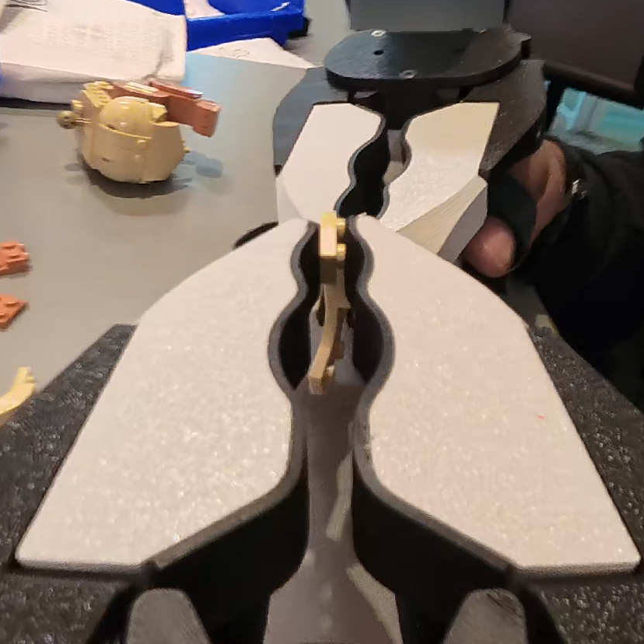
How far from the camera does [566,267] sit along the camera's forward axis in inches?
14.10

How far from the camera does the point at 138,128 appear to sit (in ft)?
1.07

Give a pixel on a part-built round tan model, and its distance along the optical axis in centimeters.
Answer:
(129, 138), 32.7 centimeters

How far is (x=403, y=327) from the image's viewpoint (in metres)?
0.10

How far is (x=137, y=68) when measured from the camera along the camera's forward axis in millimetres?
427

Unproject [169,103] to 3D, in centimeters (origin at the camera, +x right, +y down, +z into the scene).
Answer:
(-9.0, -13.1, 36.2)

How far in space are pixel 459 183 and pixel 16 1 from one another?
411 millimetres

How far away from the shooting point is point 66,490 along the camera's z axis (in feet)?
0.24

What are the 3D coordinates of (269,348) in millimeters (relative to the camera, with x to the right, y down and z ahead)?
(-8, 3, 91)

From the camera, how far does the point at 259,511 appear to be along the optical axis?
0.230 ft

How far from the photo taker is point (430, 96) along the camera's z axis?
0.21 meters

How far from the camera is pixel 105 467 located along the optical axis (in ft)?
0.24

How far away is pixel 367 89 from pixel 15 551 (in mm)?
190
